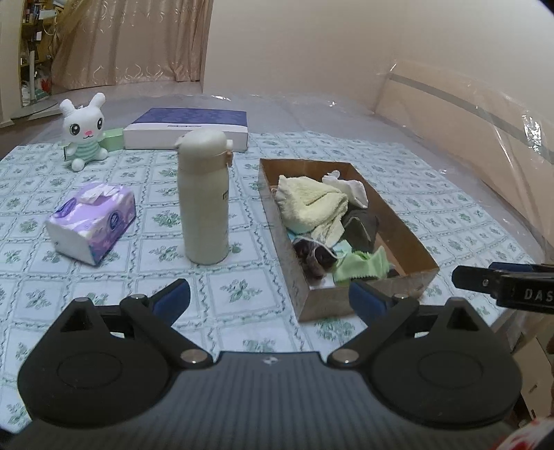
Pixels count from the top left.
Input: What's the camera depth reading for the blue-and-white box at (158, 128)?
a: 126 cm
b: 253 cm
c: 31 cm
d: 63 cm
Output: d
Input: Estimate, in the real 3D scene, the distance from the blue-and-white box at (158, 128) to the cream thermos bottle at (204, 150).
a: 45 cm
b: 68 cm
Output: a
Input: The cream thermos bottle: how wide?
a: 16 cm
b: 10 cm
c: 6 cm
Output: c
Input: Looking at this photo, what's the depth of the light green cloth at (358, 264)?
a: 67 cm
b: 144 cm
c: 31 cm
d: 14 cm
Output: c
Input: Depth reading at the cream thermos bottle?
a: 19 cm
b: 40 cm
c: 27 cm
d: 59 cm
Output: c
